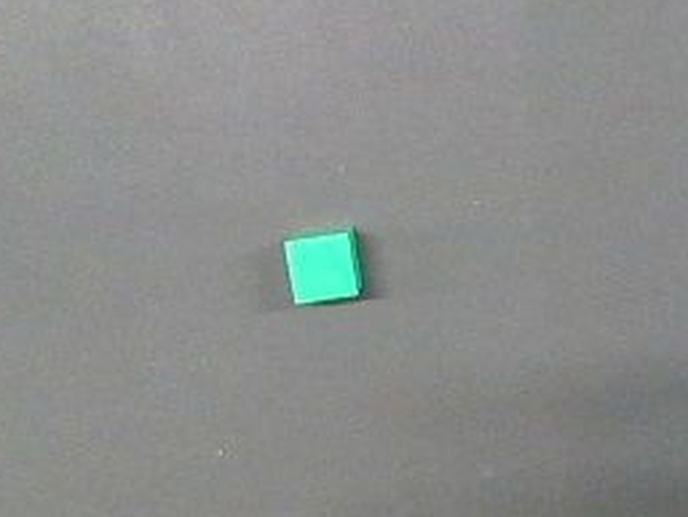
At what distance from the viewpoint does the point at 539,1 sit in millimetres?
570

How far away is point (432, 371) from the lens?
1.983 feet

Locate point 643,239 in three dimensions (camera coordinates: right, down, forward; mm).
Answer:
(172, -11, 583)

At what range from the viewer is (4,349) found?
2.051 feet

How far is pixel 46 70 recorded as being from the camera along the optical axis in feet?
1.969

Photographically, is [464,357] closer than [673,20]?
No

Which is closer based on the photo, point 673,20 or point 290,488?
point 673,20

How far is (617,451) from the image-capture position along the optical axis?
60.1 centimetres

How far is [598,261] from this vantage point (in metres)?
0.587

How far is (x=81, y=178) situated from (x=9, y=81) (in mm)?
66

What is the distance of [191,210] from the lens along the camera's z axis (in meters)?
0.604

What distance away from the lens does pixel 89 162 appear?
0.605m

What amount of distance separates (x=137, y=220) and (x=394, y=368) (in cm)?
17.0

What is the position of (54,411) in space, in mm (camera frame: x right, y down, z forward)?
(-169, 91, 628)

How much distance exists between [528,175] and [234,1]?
0.622 feet

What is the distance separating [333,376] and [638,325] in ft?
0.592

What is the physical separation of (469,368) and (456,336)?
0.021 m

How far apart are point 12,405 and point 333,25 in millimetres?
291

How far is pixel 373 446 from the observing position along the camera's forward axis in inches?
24.17

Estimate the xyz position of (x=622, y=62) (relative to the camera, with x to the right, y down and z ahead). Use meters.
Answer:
(0.156, -0.109, 0.571)
